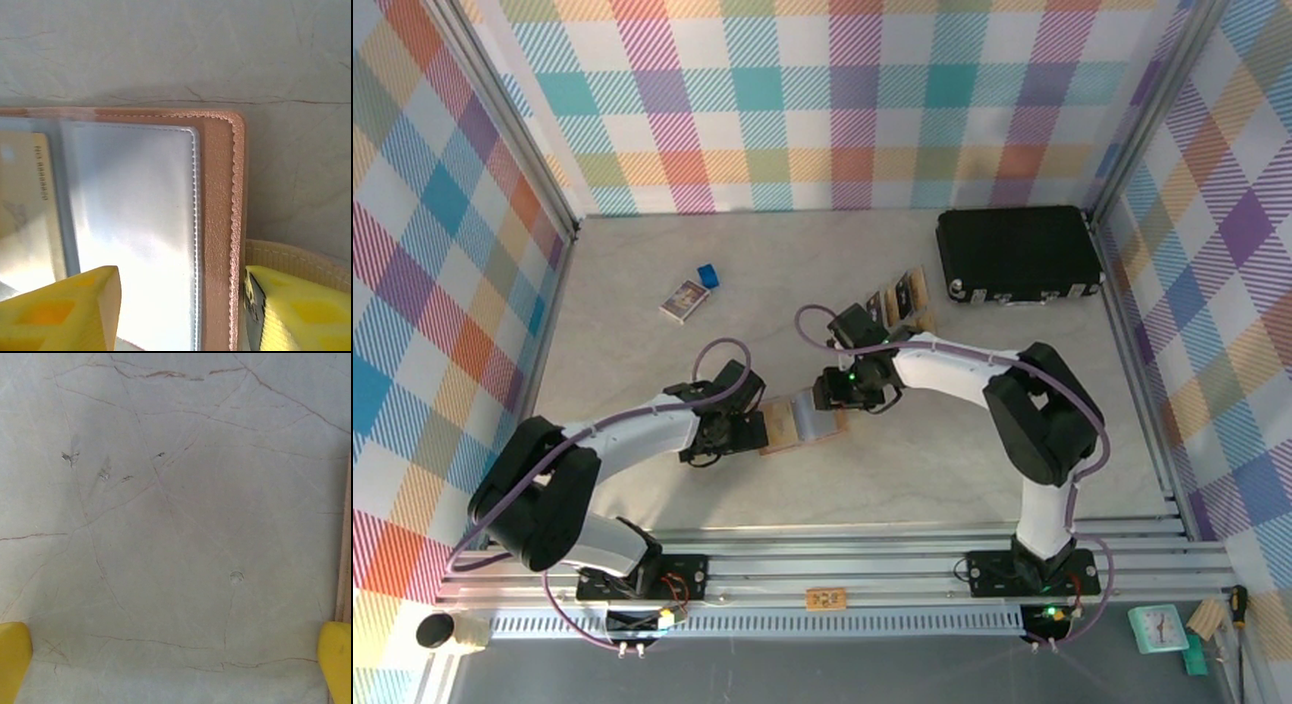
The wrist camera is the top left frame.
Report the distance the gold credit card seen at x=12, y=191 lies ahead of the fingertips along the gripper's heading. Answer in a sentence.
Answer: Measured along the approach axis, the fingertips are short of the gold credit card seen at x=12, y=191 by 2.3 in.
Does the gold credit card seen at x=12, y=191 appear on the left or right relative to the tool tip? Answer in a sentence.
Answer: To line up with the gold credit card seen at x=12, y=191, the gripper must shift left.
